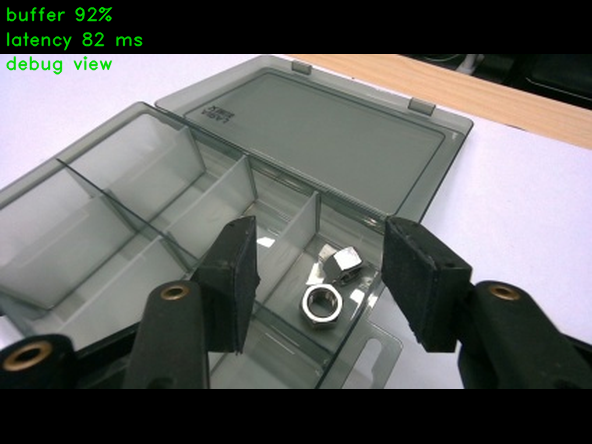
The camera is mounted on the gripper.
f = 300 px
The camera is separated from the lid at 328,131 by 23.8 centimeters.
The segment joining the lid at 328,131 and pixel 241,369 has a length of 17.7 centimeters.
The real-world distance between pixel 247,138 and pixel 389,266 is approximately 16.9 centimeters.
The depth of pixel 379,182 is 20.6 centimeters.
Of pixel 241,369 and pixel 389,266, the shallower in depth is pixel 389,266.
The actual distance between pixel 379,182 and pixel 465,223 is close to 6.0 centimeters.
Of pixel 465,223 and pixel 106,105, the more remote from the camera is pixel 106,105.
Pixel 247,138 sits 23.1 centimeters from the camera.
